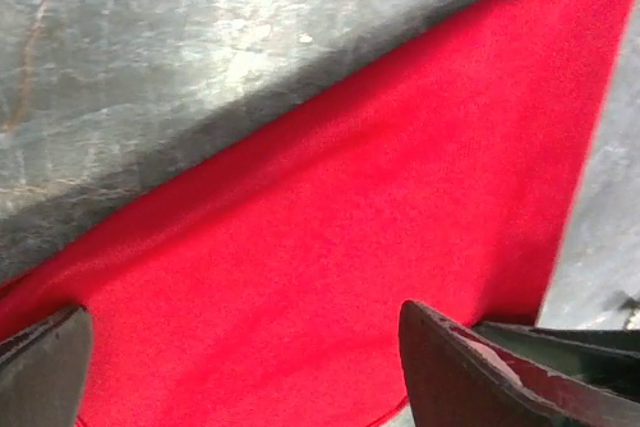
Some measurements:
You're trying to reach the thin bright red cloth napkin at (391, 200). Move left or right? right
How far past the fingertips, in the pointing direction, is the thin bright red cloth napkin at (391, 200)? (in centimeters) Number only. 5
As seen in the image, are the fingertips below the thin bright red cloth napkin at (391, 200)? yes
